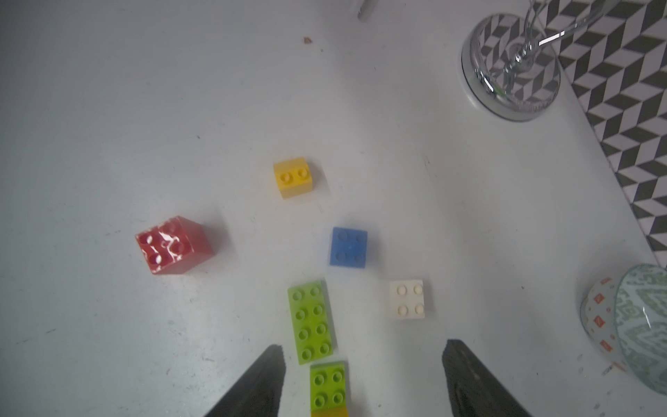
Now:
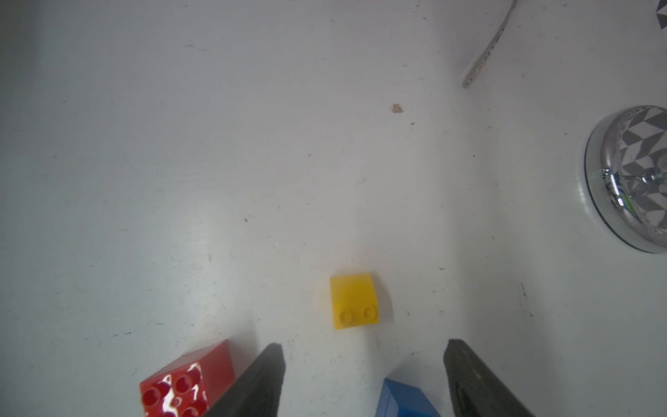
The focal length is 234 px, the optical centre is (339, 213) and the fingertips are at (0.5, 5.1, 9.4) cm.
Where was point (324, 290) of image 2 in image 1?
[270, 174]
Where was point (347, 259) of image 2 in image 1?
[284, 150]
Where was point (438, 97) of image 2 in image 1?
[339, 28]
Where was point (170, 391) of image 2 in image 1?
[160, 236]
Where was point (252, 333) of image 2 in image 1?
[220, 217]
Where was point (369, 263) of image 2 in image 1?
[301, 151]
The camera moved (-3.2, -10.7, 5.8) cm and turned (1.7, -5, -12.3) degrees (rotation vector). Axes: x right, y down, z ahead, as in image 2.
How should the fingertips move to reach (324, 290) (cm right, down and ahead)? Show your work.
In image 1: (270, 174)
Lens distortion: small
Without the rotation = (270, 174) rotated by (-1.7, 5, 12.3) degrees = (301, 170)
Shift in y = 170 - 290 = -120 px
Pixels from centre = 170 - 213 = -43 px
Depth = (focal length * move down - pixels from centre * move ahead) / shift = (234 * (-10.7) - (-43) * 5.8) / (-120) = (-2503.8 - (-249.4)) / (-120) = -2254.4 / (-120) = 18.8 cm
Right of the camera ~ -1.2 cm
Down from the camera ~ 5.8 cm
Offset = (right, down, depth) - fingertips = (-1.2, 5.8, 18.8) - (0.5, 5.1, 9.4) = (-1.7, 0.7, 9.4) cm
Between the fingers? no
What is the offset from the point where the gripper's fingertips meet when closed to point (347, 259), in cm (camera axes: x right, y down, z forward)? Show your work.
In image 1: (284, 150)
Lens distortion: small
Without the rotation = (284, 150) rotated by (-1.7, 5, 12.3) degrees = (319, 150)
Shift in y = 150 - 259 = -109 px
Pixels from centre = 150 - 213 = -63 px
Depth = (focal length * move down - pixels from centre * move ahead) / shift = (234 * (-10.7) - (-63) * 5.8) / (-109) = (-2503.8 - (-365.4)) / (-109) = -2138.4 / (-109) = 19.6 cm
Right of the camera ~ 0.7 cm
Down from the camera ~ 3.6 cm
Offset = (right, down, depth) - fingertips = (0.7, 3.6, 19.6) - (0.5, 5.1, 9.4) = (0.2, -1.5, 10.2) cm
Between the fingers? no
